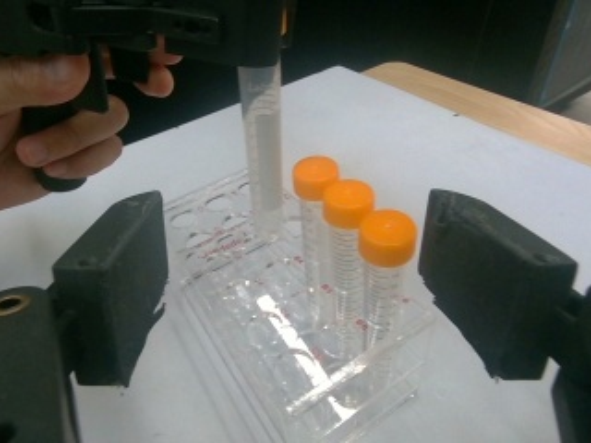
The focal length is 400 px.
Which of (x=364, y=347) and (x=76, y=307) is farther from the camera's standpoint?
(x=364, y=347)

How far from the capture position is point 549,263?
0.220 ft

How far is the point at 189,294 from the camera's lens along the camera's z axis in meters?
0.287

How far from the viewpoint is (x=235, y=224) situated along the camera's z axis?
0.237 m

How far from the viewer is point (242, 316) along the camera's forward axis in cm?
19.2

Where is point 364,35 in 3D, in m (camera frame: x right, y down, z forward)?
(0.245, -0.662, 1.449)

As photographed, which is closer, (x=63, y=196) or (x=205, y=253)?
(x=205, y=253)

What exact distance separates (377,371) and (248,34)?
15.4 cm

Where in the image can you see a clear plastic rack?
[244, 305]

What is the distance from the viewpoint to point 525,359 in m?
0.074

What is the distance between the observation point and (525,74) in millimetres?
1348

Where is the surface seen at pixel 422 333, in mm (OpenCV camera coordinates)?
(54, 48, 176)

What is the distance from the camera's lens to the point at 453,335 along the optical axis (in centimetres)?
25.0

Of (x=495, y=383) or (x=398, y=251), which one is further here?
(x=495, y=383)

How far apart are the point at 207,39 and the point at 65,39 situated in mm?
44

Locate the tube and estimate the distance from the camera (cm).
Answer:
(263, 146), 16.2 cm

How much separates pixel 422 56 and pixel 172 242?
1.399m

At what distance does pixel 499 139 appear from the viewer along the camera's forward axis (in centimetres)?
40.1
